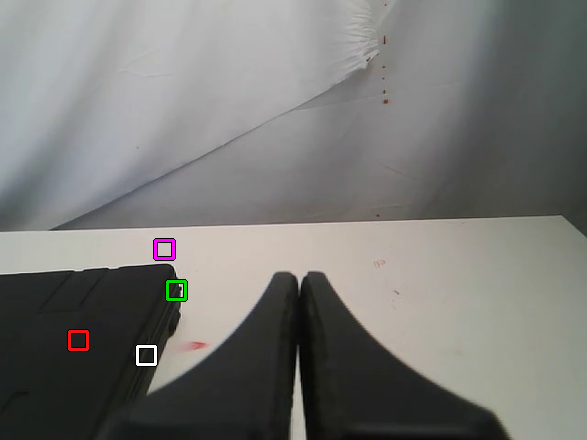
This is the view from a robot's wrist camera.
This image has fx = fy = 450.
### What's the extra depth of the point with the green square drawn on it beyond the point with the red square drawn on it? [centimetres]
10.6 cm.

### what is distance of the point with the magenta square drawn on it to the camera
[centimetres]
66.0 cm.

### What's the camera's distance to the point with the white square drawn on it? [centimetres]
39.6 cm.

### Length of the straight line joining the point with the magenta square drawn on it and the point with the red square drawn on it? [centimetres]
27.6 cm.

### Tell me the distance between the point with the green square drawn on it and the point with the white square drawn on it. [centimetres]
10.5 cm.

